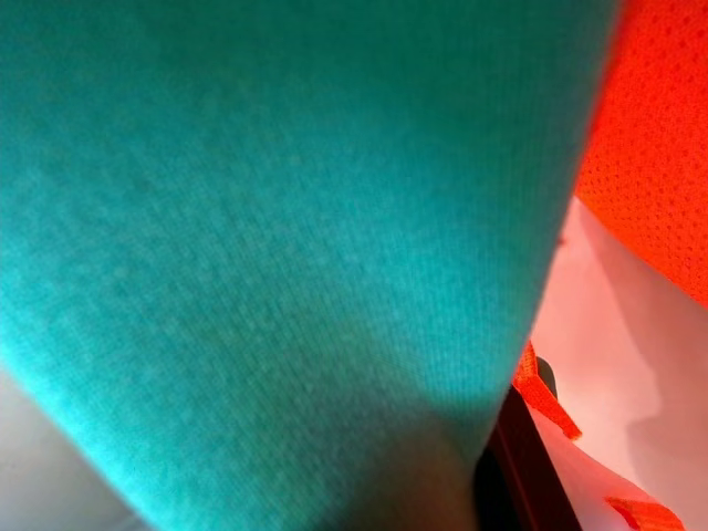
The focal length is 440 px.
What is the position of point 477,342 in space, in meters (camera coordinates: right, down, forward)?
(0.018, 0.011, 0.061)

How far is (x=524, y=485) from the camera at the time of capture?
6.1 cm

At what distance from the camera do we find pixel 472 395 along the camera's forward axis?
0.06 metres

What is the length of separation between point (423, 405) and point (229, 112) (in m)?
0.05

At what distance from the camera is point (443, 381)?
2.38 inches

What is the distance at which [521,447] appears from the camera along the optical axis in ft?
0.21

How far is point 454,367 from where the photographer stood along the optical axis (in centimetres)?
6.1

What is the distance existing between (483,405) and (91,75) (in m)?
0.07

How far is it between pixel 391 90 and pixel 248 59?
0.02 metres

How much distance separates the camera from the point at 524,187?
0.06m

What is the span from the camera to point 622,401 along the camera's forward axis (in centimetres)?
17.8

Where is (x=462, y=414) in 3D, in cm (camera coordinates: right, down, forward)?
(1.6, 2.1, 6.2)

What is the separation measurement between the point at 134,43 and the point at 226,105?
12 millimetres

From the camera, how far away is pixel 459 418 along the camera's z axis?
0.204 feet

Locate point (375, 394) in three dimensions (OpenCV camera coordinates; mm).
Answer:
(4, 17, 58)

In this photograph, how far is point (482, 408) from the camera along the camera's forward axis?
0.207 ft
